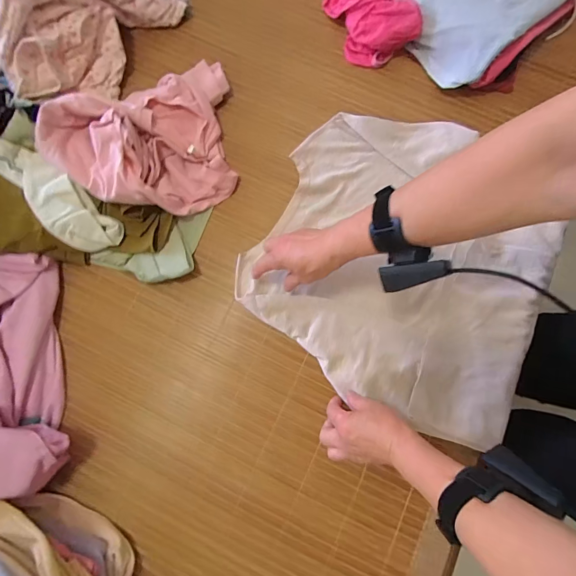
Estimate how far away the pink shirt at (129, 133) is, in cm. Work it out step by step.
Opposite edges: (35, 137), (221, 137)
True span ~ 29.4 cm
Span in the image = 221 - 35 = 186 px
Focal length ~ 350 px
Depth = focal length * true span / span in the image = 350 * 29.4 / 186 = 55.3 cm
